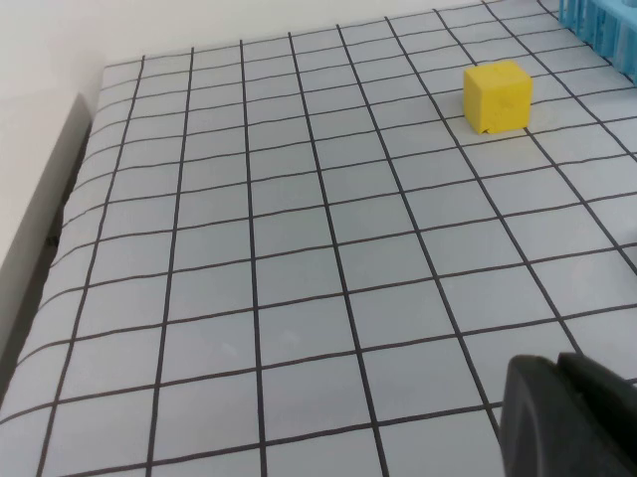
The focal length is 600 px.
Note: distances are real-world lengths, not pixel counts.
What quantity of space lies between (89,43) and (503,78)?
0.434 metres

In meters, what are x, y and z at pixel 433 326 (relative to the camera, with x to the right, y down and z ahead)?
(0.057, 0.041, 0.311)

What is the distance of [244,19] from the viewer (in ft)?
2.117

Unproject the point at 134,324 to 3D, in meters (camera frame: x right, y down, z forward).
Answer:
(-0.103, 0.043, 0.335)

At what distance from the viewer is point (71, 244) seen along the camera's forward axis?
0.402 m

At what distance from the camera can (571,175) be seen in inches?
15.73

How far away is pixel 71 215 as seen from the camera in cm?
43.1

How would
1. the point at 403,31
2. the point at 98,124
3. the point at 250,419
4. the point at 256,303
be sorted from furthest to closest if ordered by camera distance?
the point at 403,31 → the point at 98,124 → the point at 256,303 → the point at 250,419

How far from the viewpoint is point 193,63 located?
2.033 ft

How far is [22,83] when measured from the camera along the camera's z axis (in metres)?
0.655

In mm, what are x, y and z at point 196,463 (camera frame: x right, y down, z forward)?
(-54, 94, 265)

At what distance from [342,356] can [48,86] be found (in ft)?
1.715

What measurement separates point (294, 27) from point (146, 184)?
300mm

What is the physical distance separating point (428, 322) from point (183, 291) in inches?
5.56

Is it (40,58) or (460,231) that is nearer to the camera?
(460,231)

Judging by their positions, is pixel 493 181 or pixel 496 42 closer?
pixel 493 181

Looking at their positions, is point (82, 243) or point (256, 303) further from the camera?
point (82, 243)

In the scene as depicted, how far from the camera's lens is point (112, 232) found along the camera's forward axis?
40.5 cm

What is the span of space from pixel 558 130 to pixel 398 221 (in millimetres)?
154

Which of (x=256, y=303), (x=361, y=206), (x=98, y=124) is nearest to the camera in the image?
(x=256, y=303)

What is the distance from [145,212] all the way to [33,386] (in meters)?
0.147

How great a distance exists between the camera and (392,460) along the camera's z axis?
25.6 centimetres

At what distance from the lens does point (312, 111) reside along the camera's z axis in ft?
1.675
